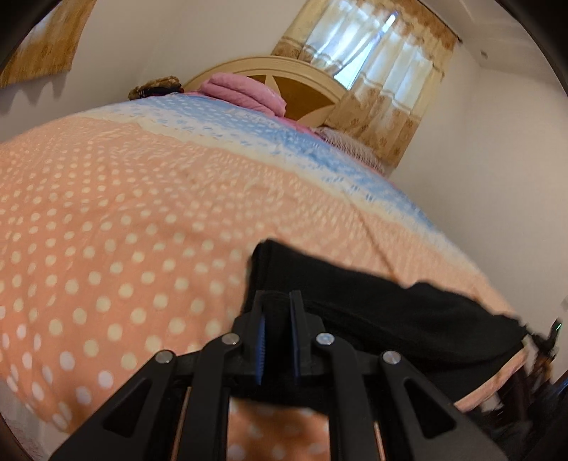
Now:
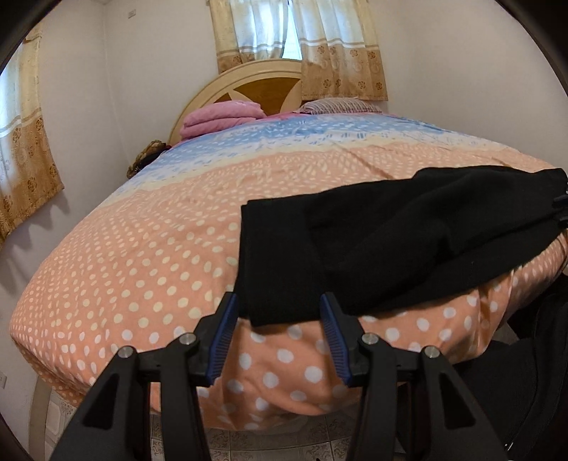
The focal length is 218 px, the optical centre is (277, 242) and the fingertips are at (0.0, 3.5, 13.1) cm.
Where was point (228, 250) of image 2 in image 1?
[229, 297]
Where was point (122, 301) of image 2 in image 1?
[64, 299]
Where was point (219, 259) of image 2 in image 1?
[214, 303]
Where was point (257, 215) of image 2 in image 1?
[281, 268]
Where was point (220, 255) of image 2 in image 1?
[216, 298]
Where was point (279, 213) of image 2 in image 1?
[303, 277]
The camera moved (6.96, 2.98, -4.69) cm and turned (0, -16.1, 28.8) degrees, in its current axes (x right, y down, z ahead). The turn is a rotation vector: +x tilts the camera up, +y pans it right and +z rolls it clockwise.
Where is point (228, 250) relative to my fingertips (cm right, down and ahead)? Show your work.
Match in image 1: (229, 297)
Lens distortion: small
Corrected for the turn = (229, 297) rotated by (0, 16.1, -28.8) degrees = (321, 298)
Disparity in x = 321 − 228 = 93 px
Pixels from centre = 321 − 277 = 44 px
Depth = (focal length × move right − pixels from centre × move ahead) ÷ disparity = (218 × 6.96 − 44 × (-4.69)) ÷ 93 = (1517.28 − (-206.36)) ÷ 93 = 1723.64 ÷ 93 = 18.5 cm
Right of the camera = (x − centre x) × depth ÷ focal length = (228 − 277) × 18.5 ÷ 218 = -4.2 cm
Down from the camera = (y − centre y) × depth ÷ focal length = (250 − 242) × 18.5 ÷ 218 = 0.7 cm
Offset = (right, down, depth) − fingertips = (-4.2, 0.7, 18.5) − (0.0, 3.5, 13.1) = (-4.2, -2.8, 5.4) cm
Between the fingers? no
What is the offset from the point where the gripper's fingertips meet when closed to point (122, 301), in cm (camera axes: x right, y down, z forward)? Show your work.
Match in image 1: (64, 299)
Lens distortion: large, but it has little effect on this depth
Corrected for the turn = (64, 299) rotated by (0, 16.1, -28.8) degrees = (199, 355)
Disparity in x = 199 − 122 = 77 px
Pixels from centre = 199 − 277 = -78 px
Depth = (focal length × move right − pixels from centre × move ahead) ÷ disparity = (218 × 6.96 − (-78) × (-4.69)) ÷ 77 = (1517.28 − 365.82) ÷ 77 = 1151.46 ÷ 77 = 15.0 cm
Right of the camera ≈ -13.6 cm
Down from the camera ≈ 5.2 cm
Offset = (right, down, depth) − fingertips = (-13.6, 5.2, 15.0) − (0.0, 3.5, 13.1) = (-13.6, 1.7, 1.9) cm
Between the fingers? no
